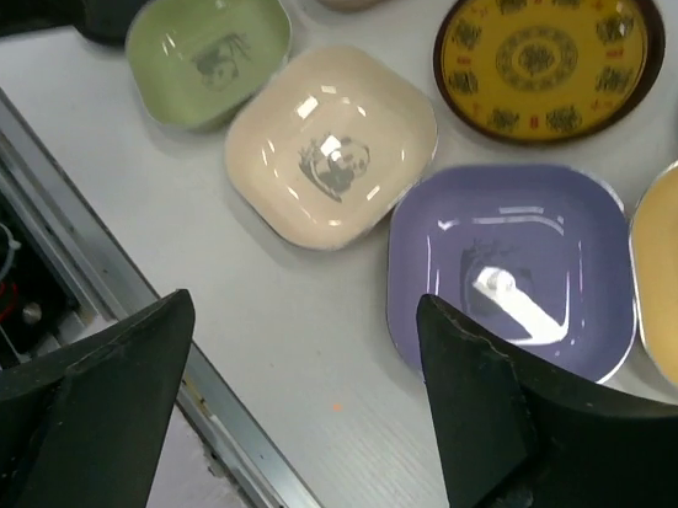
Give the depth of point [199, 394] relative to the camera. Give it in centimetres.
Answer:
approximately 37.4 centimetres
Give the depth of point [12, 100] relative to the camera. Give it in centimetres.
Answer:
approximately 50.2 centimetres
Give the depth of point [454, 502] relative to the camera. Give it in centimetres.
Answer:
approximately 11.2 centimetres
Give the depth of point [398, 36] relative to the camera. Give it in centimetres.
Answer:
approximately 39.3 centimetres
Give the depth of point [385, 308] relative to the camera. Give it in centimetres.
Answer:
approximately 32.8 centimetres
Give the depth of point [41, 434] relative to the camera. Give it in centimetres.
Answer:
approximately 7.1 centimetres
